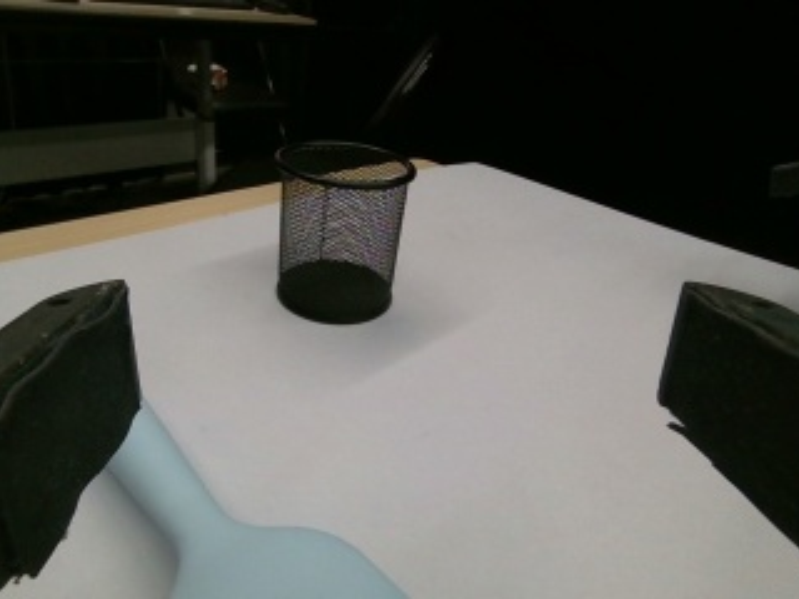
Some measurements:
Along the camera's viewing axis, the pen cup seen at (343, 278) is 34.6 centimeters out.
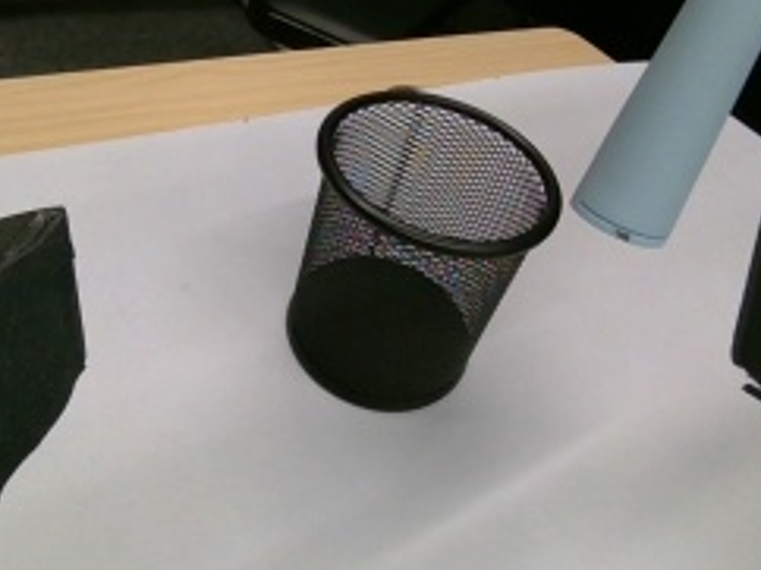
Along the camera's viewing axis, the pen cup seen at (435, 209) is 30.1 centimeters out.
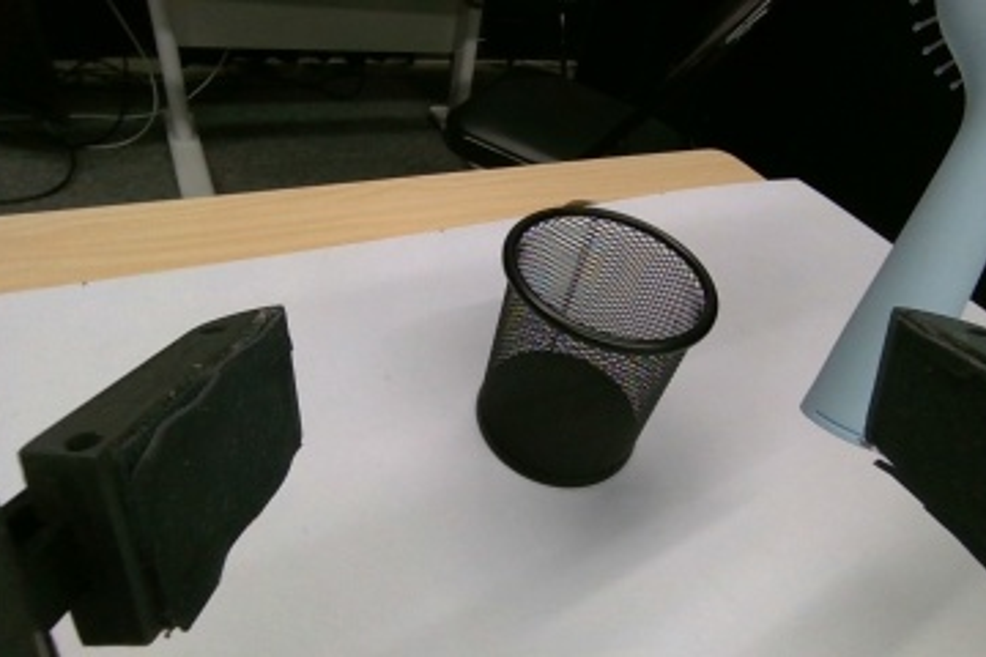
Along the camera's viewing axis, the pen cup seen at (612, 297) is 29.2 centimeters out.
